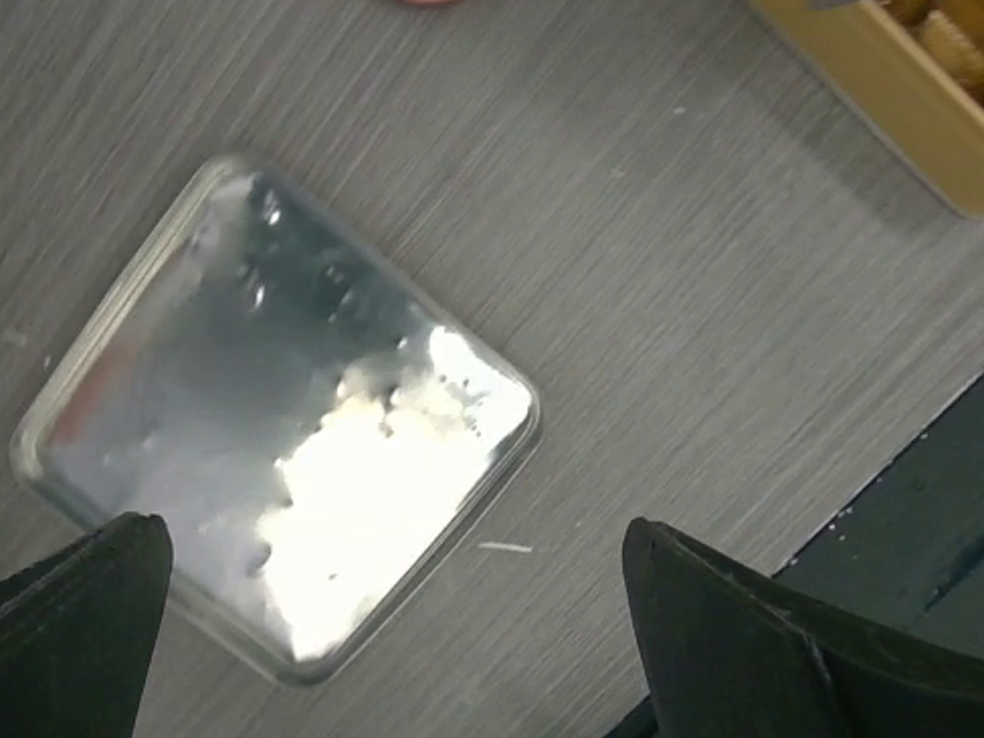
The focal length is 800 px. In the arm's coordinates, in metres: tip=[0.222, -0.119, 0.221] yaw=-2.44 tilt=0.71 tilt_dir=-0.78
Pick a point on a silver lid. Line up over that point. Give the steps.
Silver lid: pixel (279, 411)
Spot straight below the gripper: (436, 399)
Gap right in the image ~ -0.070 m
Gap up in the image ~ -0.006 m
Image right, in the arm's axes = (cos(yaw), sin(yaw)) = (cos(-2.44), sin(-2.44)) = (-0.764, -0.645)
Image up, in the arm's axes = (-sin(yaw), cos(yaw)) = (0.645, -0.764)
Move = gap right * image right + gap up * image up = -0.070 * (-0.764, -0.645) + (-0.006) * (0.645, -0.764) = (0.050, 0.050) m
Goal = tip + move = (0.222, -0.119) + (0.050, 0.050) = (0.272, -0.069) m
Length of the move = sqrt(0.050**2 + 0.050**2) = 0.071 m
Lined up already (within 0.02 m)? 0.071 >= 0.02, so no
